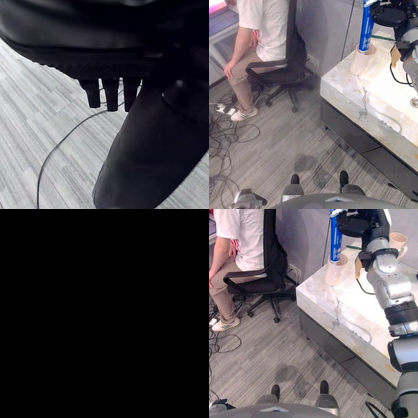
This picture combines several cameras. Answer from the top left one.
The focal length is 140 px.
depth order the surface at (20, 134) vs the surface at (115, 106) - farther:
the surface at (20, 134)
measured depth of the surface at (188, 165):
6 cm
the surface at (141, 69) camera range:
6 cm
